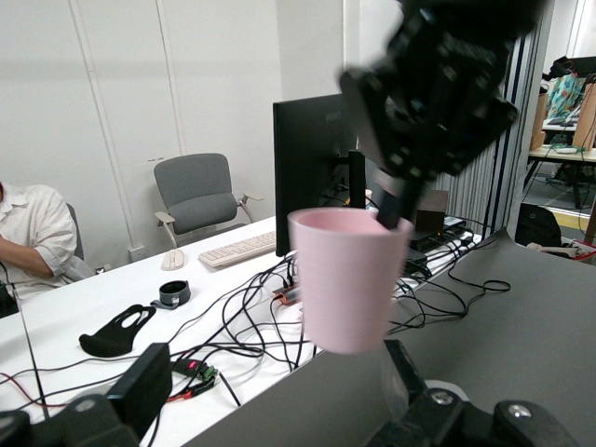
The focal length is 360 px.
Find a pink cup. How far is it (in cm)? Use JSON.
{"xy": [350, 258], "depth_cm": 24.2}
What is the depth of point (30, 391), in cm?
65.6
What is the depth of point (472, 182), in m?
1.200
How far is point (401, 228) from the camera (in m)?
0.267
